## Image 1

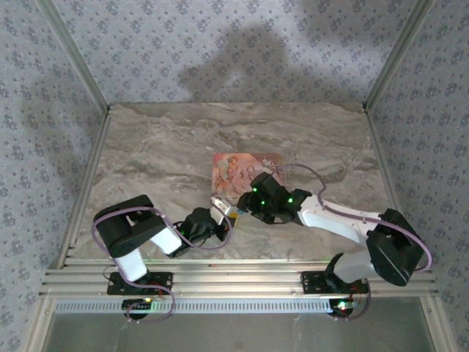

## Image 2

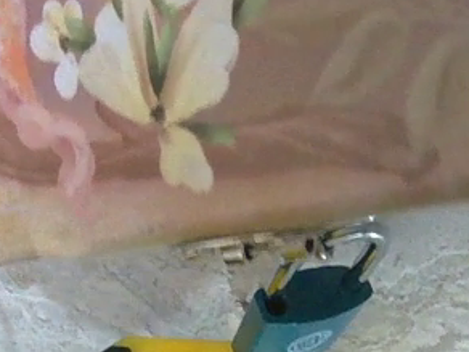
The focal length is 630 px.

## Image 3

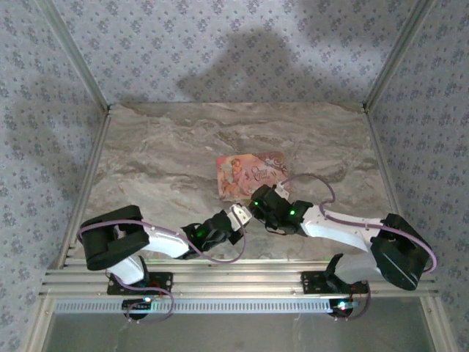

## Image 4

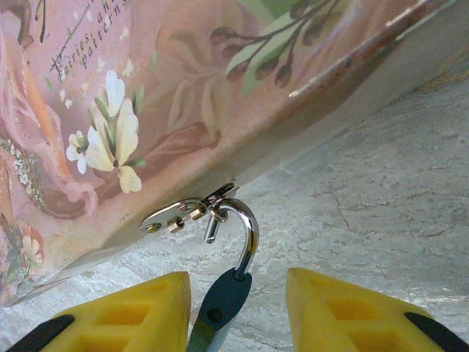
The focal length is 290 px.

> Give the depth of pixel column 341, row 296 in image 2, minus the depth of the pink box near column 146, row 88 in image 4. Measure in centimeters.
6 cm.
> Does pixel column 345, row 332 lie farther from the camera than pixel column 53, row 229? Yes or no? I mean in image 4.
No.
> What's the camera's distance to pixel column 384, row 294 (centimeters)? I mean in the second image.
16 cm.
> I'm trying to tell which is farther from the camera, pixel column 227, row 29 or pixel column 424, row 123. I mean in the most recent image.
Pixel column 424, row 123.
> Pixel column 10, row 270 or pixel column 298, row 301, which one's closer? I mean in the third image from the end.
Pixel column 298, row 301.
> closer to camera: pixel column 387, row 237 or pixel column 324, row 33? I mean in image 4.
Pixel column 324, row 33.
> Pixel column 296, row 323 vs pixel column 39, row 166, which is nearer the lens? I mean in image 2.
Pixel column 39, row 166.
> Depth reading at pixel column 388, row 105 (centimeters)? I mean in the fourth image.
11 cm.
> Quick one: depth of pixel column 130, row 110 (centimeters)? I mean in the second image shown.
9 cm.
